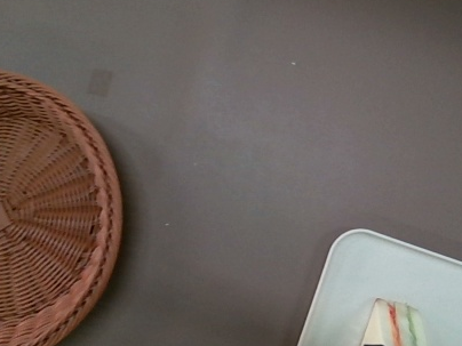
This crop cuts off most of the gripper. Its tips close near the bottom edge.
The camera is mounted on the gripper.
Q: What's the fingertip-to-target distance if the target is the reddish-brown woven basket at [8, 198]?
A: about 0.407 meters
